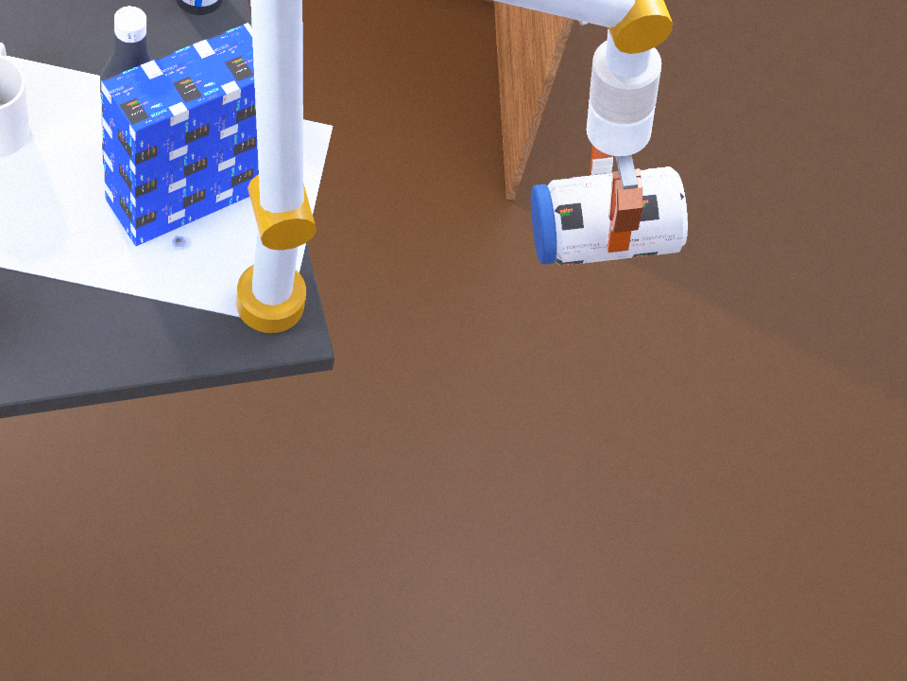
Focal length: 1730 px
### How far are the box @ (180,135) and the jar @ (587,221) from each other?
0.41m

### How far into the scene is the box @ (180,135), counting from the camera?
1.66m

### Find which of point (568,172) and the jar @ (587,221) lies farther from the camera.
Point (568,172)

### how far away is point (141,220) from point (568,172)
1.44m

### depth from camera for point (131,111)
1.62m

### Which sits closer to the camera, point (330,188) or point (569,191), in this frame?
Point (569,191)

### Judge whether point (141,220) lies more than 4m away from the camera. (yes/no)
No

### Depth to point (671,204), please.
1.76m

